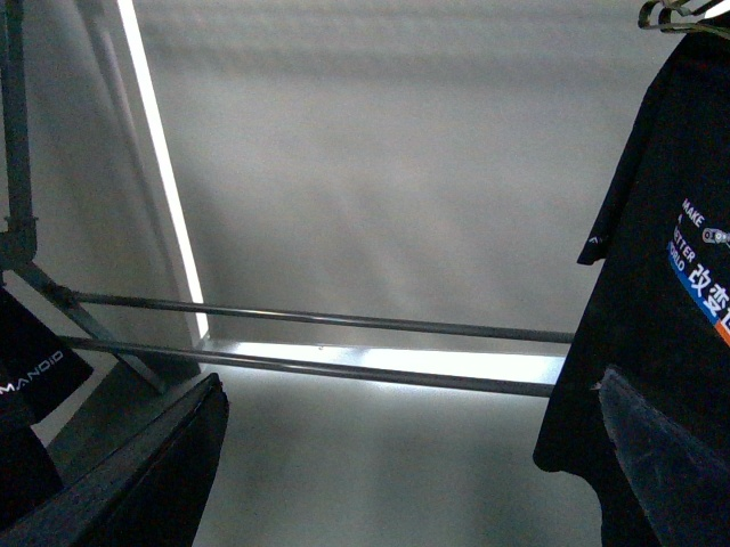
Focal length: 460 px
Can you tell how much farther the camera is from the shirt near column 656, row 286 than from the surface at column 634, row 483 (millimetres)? 516 millimeters farther.
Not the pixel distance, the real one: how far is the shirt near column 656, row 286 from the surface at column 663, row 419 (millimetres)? Just about 623 millimeters.
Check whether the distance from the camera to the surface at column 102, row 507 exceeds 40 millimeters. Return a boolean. True
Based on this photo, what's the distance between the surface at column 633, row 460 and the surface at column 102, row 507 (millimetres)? 93 millimeters or so.
